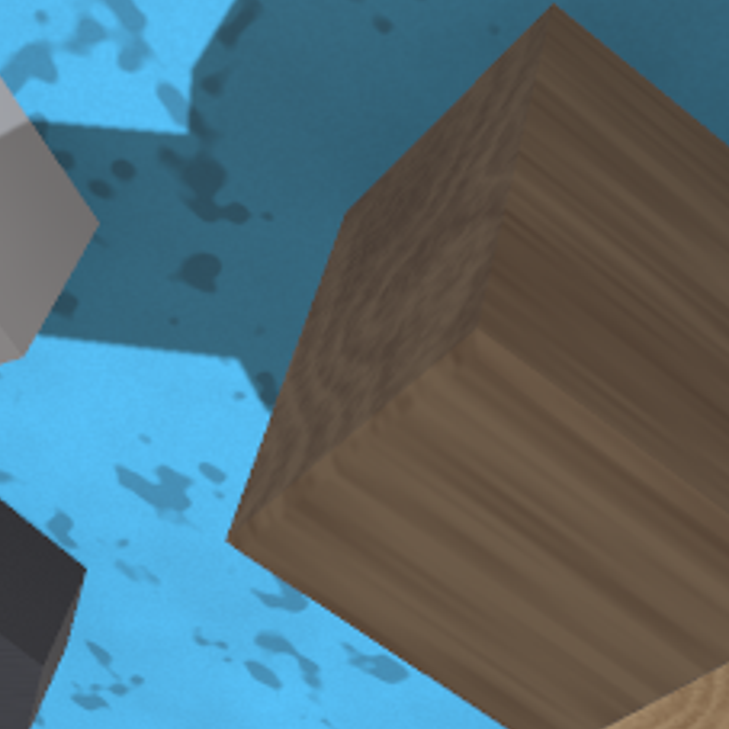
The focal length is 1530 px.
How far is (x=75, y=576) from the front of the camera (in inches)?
9.50

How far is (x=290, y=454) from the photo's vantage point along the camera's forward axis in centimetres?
14.5

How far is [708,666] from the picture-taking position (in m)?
0.141

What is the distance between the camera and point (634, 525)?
0.430 feet

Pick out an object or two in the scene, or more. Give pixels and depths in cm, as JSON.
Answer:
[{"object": "block", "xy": [563, 403], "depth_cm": 12.5}]

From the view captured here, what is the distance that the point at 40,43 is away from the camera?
7.12 inches

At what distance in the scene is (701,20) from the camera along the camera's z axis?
0.163m
